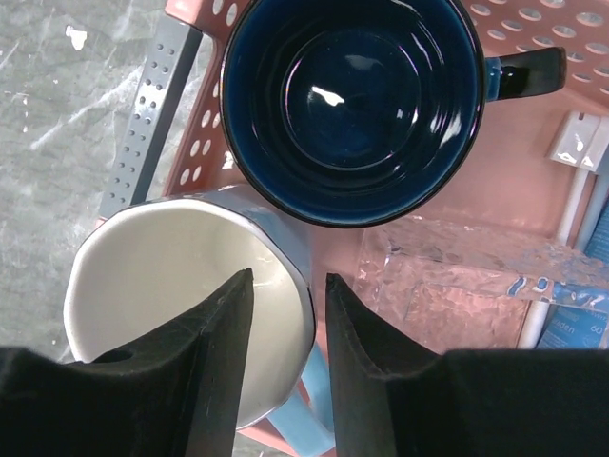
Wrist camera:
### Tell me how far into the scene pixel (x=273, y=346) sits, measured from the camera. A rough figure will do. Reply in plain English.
The camera's distance to pixel (x=273, y=346) comes out to 148 millimetres.

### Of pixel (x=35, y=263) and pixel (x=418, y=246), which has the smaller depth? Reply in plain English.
Of the two, pixel (x=35, y=263) and pixel (x=418, y=246), the one nearest the camera is pixel (x=418, y=246).

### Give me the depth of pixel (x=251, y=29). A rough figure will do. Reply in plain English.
From where the picture was taken, pixel (x=251, y=29) is about 137 millimetres away.

